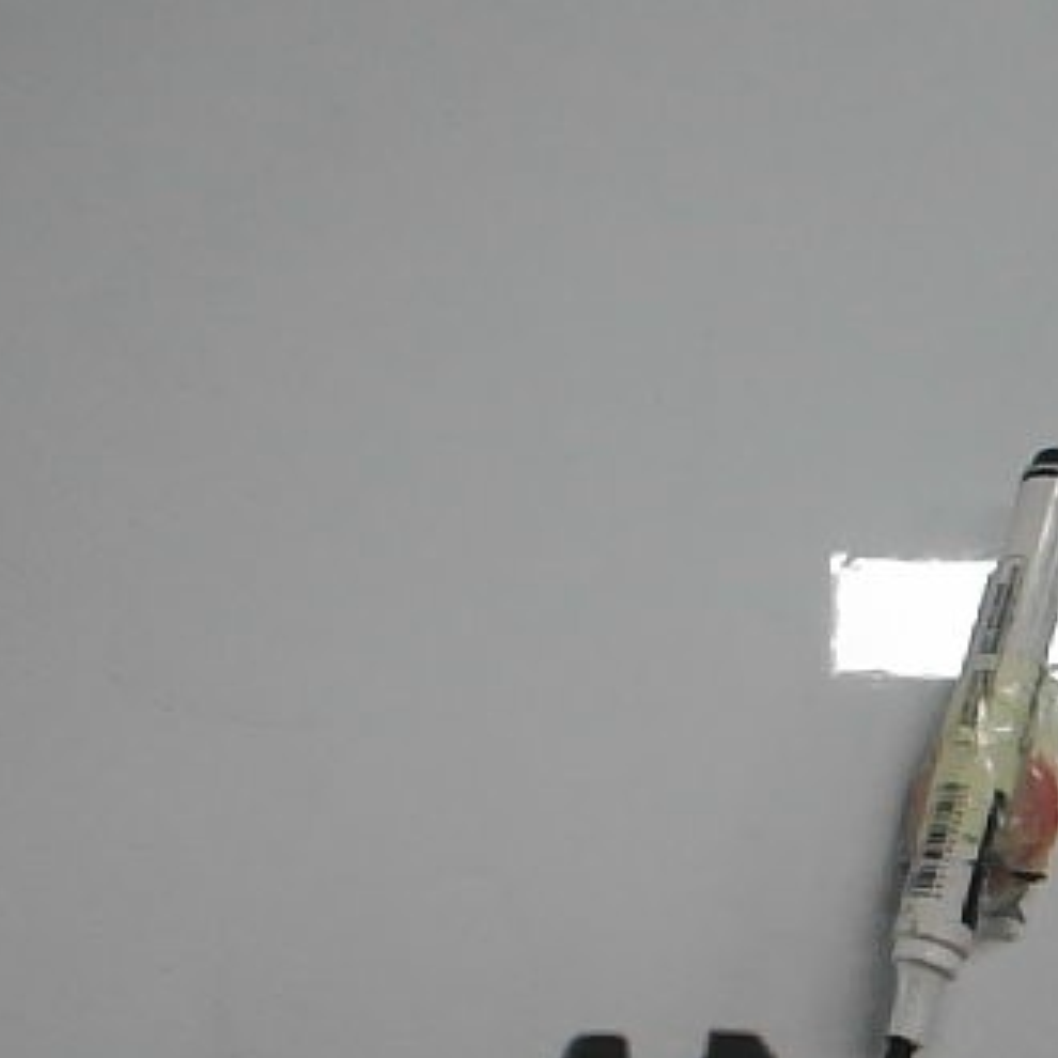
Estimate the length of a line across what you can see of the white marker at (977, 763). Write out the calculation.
Physical size ≈ 1.8 cm
Opposite edges: (934, 752), (1024, 775)
Size in the image = √((1024 − 934)² + (775 − 752)²) = 93 px
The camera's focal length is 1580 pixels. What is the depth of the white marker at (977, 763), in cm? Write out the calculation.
Distance = focal length × physical size / size in the image = 1580 × 1.8 / 93 = 30.6 cm
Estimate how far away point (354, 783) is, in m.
0.334
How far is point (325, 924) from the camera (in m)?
0.320
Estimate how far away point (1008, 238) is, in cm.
39.3
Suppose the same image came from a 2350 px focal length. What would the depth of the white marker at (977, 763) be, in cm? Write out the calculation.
Distance = focal length × physical size / size in the image = 2350 × 1.8 / 93 = 45.5 cm
